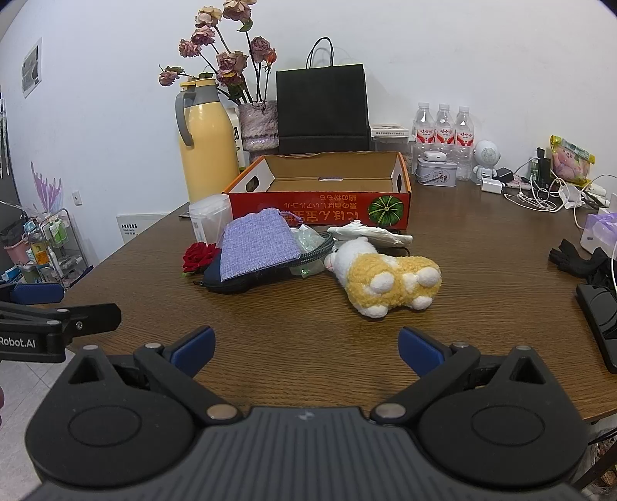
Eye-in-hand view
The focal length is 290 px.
Q1. does the point at (322, 259) sit closer to the lens than the point at (454, 376) does
A1. no

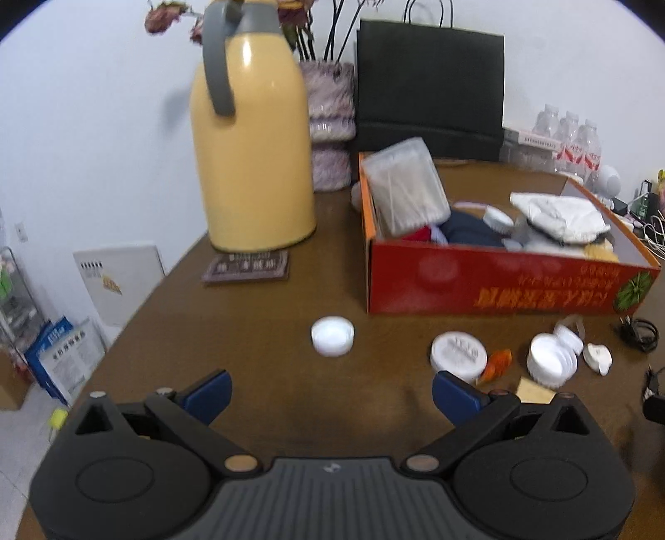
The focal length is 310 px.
Q2. does the point at (512, 236) sit closer to the lens than the point at (82, 354) does
A2. yes

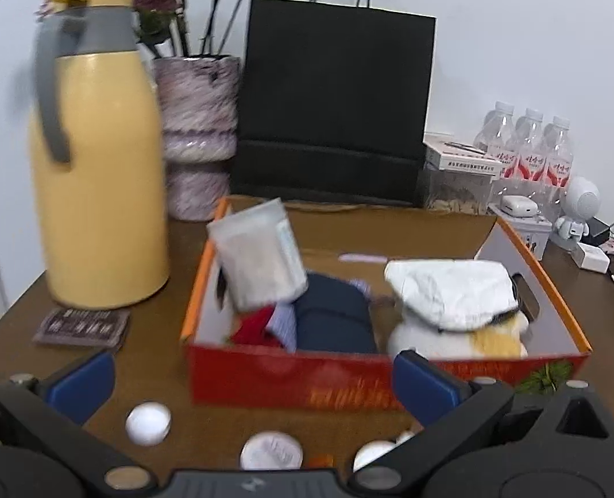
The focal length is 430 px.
Q3. does the point at (323, 456) sit closer to the lens than the point at (294, 294) does
A3. yes

